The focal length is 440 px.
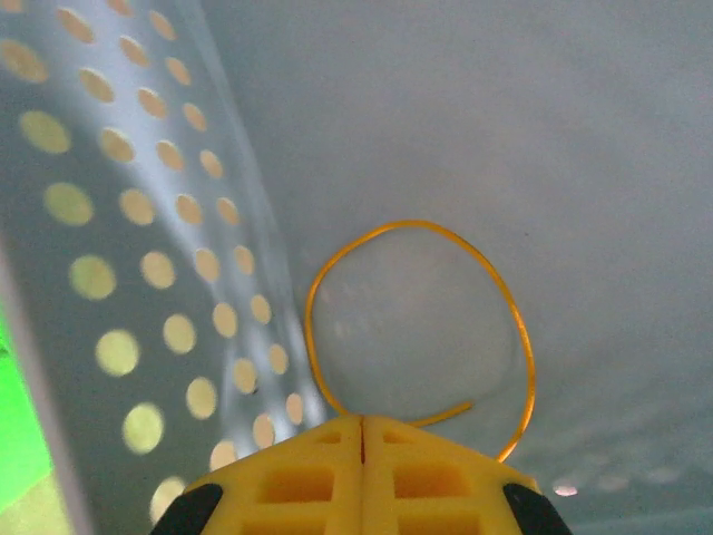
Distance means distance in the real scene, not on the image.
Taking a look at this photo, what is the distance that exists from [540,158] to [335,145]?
59 millimetres

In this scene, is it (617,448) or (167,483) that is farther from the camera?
(617,448)

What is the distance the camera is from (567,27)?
11.1 cm

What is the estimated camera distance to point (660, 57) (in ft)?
0.34

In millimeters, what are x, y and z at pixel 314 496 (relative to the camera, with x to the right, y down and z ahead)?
(-7, 37, 72)

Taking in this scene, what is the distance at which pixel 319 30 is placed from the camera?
5.25 inches

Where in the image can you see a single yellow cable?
(328, 265)

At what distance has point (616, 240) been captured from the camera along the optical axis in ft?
0.37

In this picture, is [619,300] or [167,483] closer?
[167,483]

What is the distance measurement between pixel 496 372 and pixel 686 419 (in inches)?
1.86

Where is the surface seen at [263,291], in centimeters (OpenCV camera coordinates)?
(-2.7, 0.6, 12.8)

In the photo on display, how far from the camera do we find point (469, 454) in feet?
0.24

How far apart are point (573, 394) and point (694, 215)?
5.4 cm

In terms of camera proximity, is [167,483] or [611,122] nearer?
[167,483]

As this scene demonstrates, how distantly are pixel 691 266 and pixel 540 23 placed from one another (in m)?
0.07

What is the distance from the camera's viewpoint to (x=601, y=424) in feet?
0.38

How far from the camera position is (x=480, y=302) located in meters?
0.12

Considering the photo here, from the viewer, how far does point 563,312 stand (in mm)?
117
